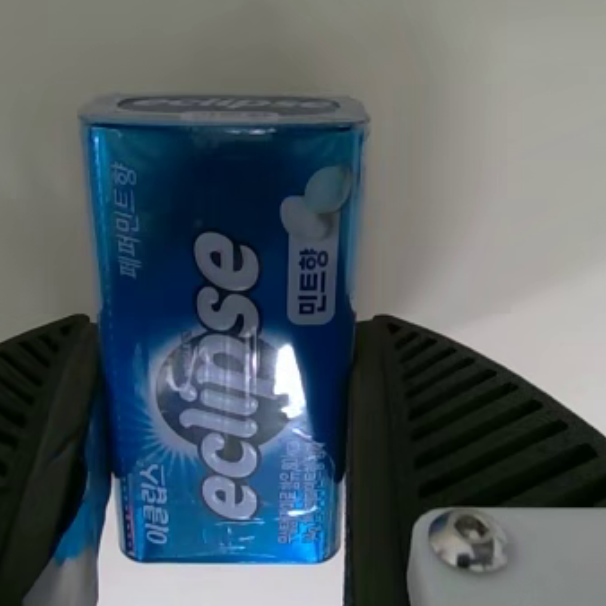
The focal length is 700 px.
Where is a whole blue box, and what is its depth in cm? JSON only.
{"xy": [225, 196], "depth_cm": 9.5}
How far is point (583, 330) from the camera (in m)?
0.14
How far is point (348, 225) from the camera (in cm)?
9.8
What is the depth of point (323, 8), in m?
0.11
